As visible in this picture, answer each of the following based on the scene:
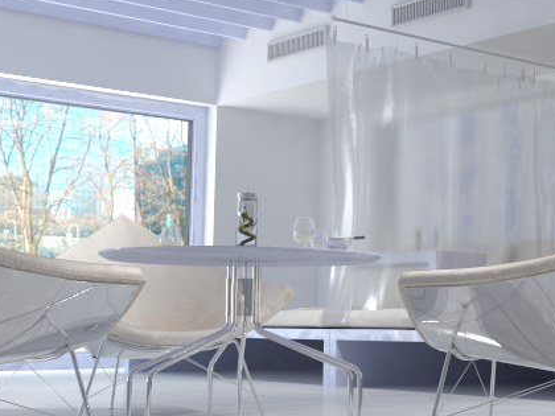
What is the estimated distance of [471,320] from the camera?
2986mm

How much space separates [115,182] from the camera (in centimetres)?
1067

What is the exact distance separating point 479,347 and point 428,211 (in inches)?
141

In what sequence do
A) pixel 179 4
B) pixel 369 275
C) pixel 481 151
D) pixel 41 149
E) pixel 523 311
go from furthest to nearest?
pixel 41 149
pixel 179 4
pixel 481 151
pixel 369 275
pixel 523 311

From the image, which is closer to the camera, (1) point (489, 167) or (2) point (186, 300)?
(2) point (186, 300)

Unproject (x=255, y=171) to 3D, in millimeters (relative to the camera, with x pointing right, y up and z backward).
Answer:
(-166, 294, -9377)

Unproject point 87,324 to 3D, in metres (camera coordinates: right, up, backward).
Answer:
(-0.45, -0.28, -2.94)

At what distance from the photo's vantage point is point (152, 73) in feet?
29.2

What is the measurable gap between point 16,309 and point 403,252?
3.94 metres

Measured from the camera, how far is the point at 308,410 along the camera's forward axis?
4584mm

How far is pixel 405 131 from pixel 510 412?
250cm

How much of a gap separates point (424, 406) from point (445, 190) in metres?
2.14

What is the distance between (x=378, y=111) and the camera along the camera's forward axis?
647 centimetres

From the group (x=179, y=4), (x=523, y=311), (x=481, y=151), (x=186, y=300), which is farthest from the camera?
(x=179, y=4)

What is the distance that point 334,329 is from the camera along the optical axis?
20.1ft

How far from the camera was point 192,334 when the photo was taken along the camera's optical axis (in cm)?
411

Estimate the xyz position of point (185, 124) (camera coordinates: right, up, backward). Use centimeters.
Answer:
(-84, 78, -1112)

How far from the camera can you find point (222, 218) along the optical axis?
9.17 metres

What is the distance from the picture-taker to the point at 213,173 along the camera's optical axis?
9.18 m

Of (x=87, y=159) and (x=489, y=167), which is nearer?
(x=489, y=167)

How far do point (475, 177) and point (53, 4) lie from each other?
3.39m

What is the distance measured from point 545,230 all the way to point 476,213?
25.8 inches
